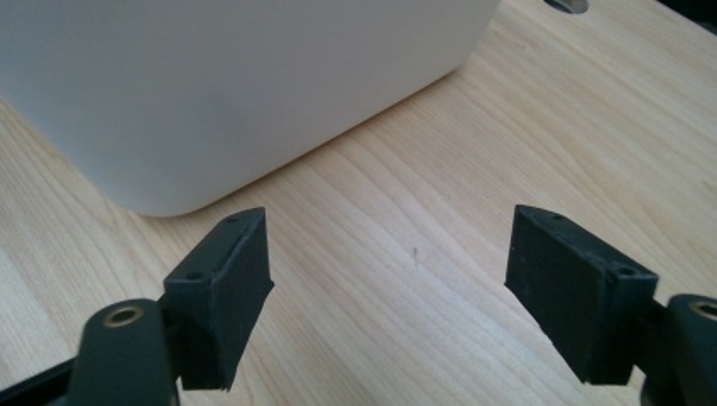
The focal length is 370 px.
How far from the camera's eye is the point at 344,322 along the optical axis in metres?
0.167

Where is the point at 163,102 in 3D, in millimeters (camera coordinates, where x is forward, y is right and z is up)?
(116, -62, 32)

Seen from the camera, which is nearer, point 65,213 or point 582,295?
point 582,295

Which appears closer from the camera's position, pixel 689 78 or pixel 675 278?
pixel 675 278

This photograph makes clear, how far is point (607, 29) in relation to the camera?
12.40 inches

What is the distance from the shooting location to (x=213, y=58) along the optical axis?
0.116 metres

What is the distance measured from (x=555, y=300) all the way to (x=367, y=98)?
5.65 inches

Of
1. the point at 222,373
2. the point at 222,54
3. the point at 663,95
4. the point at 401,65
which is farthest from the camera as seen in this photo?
the point at 663,95

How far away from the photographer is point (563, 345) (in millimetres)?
78

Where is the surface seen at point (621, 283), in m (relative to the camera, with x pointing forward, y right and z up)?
(0.065, 0.047, -0.014)

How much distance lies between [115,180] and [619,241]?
0.256 m

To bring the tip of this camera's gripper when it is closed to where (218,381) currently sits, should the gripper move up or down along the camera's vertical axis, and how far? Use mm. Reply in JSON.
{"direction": "down", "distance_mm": 25}

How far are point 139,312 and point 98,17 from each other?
7.4 centimetres

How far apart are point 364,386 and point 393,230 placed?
75 millimetres

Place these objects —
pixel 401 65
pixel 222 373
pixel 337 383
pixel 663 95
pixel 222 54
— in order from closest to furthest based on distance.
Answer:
1. pixel 222 373
2. pixel 222 54
3. pixel 337 383
4. pixel 401 65
5. pixel 663 95

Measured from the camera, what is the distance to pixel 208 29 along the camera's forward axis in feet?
0.354

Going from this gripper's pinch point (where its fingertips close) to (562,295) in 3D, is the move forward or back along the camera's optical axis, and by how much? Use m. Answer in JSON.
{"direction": "back", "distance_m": 0.034}

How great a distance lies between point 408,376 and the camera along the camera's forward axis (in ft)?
0.527

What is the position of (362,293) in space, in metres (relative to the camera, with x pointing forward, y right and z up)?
(0.174, 0.003, -0.042)

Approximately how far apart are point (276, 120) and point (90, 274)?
0.106 metres

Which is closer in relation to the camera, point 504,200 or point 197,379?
point 197,379

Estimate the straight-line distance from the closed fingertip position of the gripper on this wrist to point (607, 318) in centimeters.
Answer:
6.0

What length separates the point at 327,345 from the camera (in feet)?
0.529

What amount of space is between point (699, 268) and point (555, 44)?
188mm

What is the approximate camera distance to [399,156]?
8.48 inches

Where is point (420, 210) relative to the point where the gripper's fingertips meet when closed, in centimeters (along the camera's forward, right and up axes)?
(8.8, 2.5, 0.5)

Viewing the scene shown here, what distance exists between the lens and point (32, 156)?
18.1 centimetres
